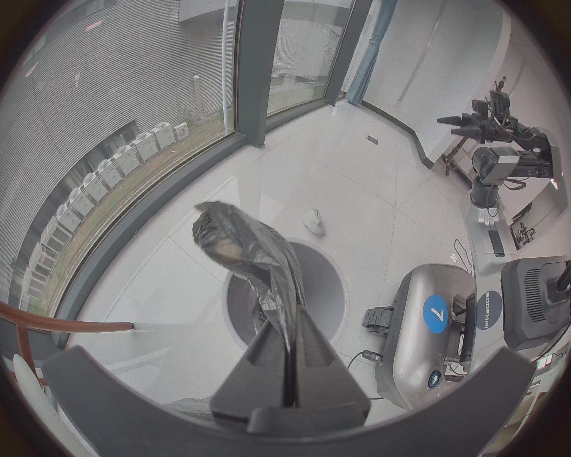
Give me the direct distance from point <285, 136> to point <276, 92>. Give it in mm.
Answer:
Roughly 329 mm.
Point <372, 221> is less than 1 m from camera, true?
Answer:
Yes.
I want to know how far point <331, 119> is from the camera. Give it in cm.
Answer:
Roughly 122.8 cm.
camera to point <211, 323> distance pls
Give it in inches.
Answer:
Roughly 14.9 in.
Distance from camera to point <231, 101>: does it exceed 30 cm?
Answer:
Yes.
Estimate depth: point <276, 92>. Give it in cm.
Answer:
Roughly 82.6 cm.
